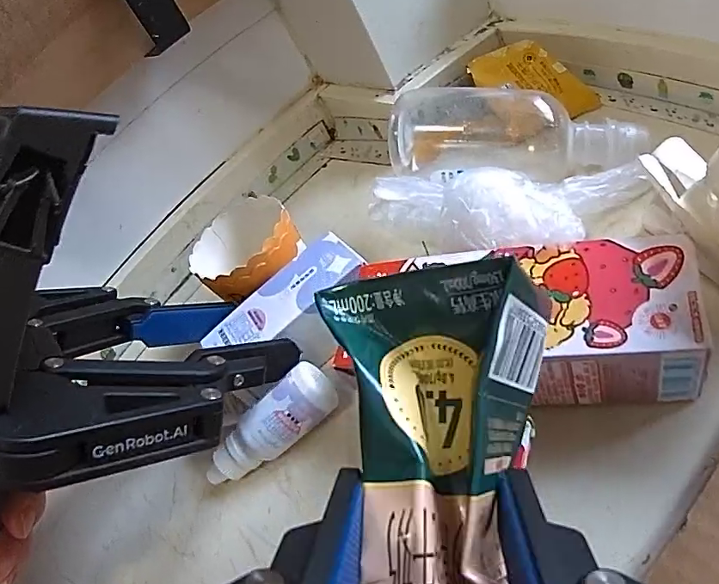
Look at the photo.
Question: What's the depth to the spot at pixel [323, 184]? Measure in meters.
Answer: It's 0.355 m away.

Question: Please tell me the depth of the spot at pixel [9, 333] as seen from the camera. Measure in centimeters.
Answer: I'd say 12.3 cm.

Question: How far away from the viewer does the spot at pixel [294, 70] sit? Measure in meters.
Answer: It's about 0.362 m away.

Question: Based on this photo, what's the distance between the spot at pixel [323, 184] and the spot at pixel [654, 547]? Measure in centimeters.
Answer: Around 29.4 cm.

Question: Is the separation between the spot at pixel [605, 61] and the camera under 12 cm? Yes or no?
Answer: No

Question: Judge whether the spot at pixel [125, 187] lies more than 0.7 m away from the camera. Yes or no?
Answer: No

